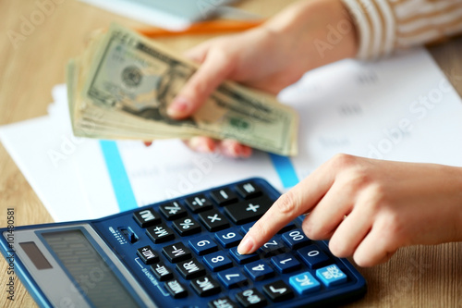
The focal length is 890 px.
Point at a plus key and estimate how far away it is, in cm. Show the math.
Location: (248, 210)
Edge pixels: (228, 215), (272, 203)
Apparent size = √((272 − 228)² + (215 − 203)²) = 46 px
Actual size ≈ 2.3 cm
Distance = focal length × actual size / apparent size = 890 × 2.3 / 46 = 44.5 cm
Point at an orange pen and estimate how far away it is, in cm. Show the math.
Location: (204, 28)
Edge pixels: (138, 31), (262, 22)
Apparent size = √((262 − 138)² + (31 − 22)²) = 124 px
Actual size ≈ 9.4 cm
Distance = focal length × actual size / apparent size = 890 × 9.4 / 124 = 67.5 cm
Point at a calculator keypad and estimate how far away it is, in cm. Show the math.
Location: (217, 255)
Edge pixels: (136, 222), (350, 277)
Apparent size = √((350 − 136)² + (277 − 222)²) = 221 px
Actual size ≈ 10.6 cm
Distance = focal length × actual size / apparent size = 890 × 10.6 / 221 = 42.7 cm
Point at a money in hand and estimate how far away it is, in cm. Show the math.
Location: (148, 90)
Edge pixels: (66, 73), (296, 132)
Apparent size = √((296 − 66)² + (132 − 73)²) = 237 px
Actual size ≈ 15.5 cm
Distance = focal length × actual size / apparent size = 890 × 15.5 / 237 = 58.2 cm
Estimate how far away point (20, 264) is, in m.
0.415
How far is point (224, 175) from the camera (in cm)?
53.0
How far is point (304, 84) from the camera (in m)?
0.626
